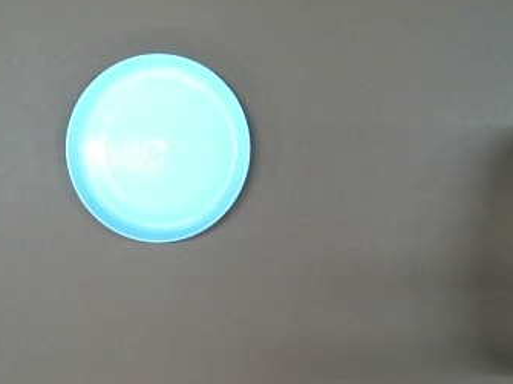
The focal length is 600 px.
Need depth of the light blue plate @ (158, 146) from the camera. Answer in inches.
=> about 23.6in
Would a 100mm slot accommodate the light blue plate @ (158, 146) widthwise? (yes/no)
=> no
